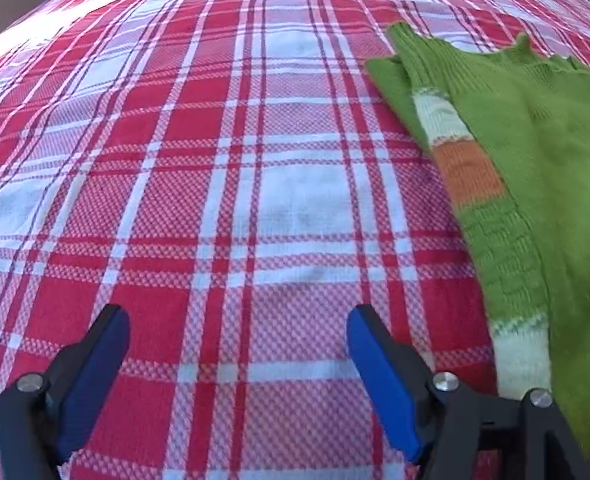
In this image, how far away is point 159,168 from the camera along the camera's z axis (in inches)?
6.94

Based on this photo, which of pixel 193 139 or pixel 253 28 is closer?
pixel 193 139

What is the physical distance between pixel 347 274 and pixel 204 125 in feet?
0.398

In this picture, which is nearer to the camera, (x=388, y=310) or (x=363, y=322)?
(x=363, y=322)

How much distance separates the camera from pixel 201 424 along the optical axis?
4.11 inches

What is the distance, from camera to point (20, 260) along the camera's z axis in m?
0.140

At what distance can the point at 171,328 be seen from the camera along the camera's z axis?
0.409 ft

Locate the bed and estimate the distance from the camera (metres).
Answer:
(186, 164), 0.177 metres

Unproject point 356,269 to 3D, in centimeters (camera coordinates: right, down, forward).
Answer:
(2.4, 1.1, 14.0)

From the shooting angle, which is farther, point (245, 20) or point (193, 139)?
point (245, 20)

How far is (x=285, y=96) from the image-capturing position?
0.702ft

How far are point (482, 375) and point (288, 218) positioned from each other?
10.3 cm

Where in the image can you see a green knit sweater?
(588, 213)

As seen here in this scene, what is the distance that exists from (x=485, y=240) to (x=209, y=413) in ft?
0.377

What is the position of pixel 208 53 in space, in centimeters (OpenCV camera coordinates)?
(-6.5, -14.8, 25.4)

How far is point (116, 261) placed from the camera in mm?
142

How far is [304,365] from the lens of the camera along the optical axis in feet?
0.388

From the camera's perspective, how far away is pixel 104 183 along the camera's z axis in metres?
0.171

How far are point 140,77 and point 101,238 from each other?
0.157 m
